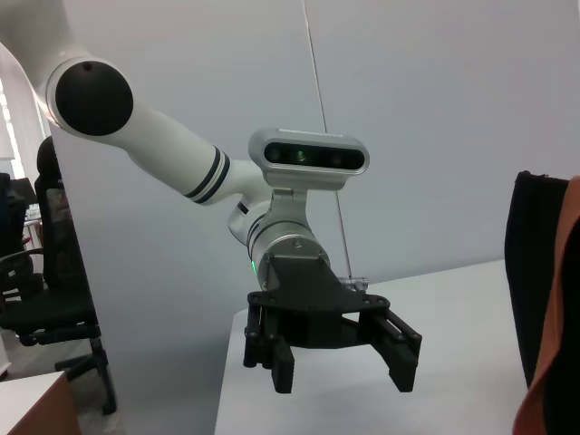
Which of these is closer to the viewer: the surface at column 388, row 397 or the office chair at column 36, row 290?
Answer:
The surface at column 388, row 397 is closest.
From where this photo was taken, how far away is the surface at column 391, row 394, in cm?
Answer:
It's roughly 48.8 centimetres from the lens.
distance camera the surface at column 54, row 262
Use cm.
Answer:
The depth is 260.2 centimetres.
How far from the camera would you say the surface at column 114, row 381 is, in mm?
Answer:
It's about 873 millimetres away.
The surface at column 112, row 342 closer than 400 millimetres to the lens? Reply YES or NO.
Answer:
NO.
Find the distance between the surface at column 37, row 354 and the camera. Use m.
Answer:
3.426 metres from the camera.
